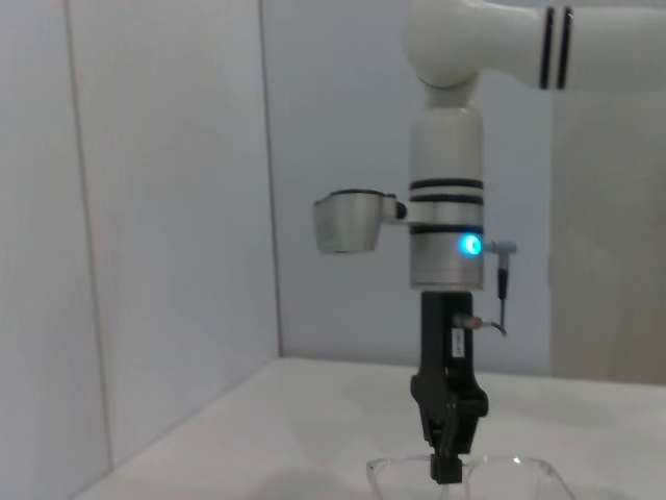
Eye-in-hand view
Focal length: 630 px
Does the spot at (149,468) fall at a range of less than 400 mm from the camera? no
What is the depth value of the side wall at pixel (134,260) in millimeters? approx. 647 mm
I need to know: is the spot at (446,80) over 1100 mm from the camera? no
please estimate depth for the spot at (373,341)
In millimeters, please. approx. 937 mm
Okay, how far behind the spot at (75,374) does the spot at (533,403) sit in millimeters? approx. 192 mm
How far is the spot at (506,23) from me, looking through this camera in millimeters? approx. 425 mm
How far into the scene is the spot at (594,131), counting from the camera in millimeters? approx. 1620 mm
